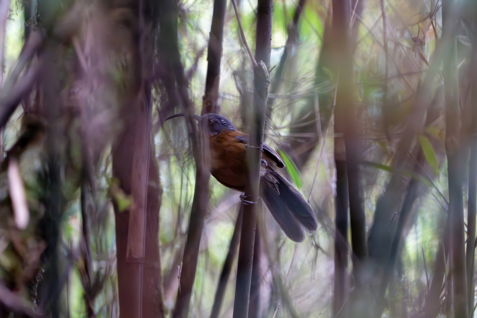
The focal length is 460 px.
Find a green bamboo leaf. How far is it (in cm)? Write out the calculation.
Location: (429, 153)
Edges: (421, 135), (438, 176)
Size in pixels = √((438 − 421)² + (176 − 135)²) = 44 px
Actual size ≈ 5.8 cm
Depth = focal length × actual size ÷ size in pixels = 460 × 5.8 ÷ 44 = 60.6 cm
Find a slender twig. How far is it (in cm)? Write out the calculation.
Location: (323, 142)
Edges: (309, 202), (338, 69)
Size in pixels = √((338 − 309)² + (202 − 69)²) = 136 px
Actual size ≈ 19.1 cm
Depth = focal length × actual size ÷ size in pixels = 460 × 19.1 ÷ 136 = 64.6 cm
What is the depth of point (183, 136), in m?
0.628
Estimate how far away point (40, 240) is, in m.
0.596
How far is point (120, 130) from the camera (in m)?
0.577
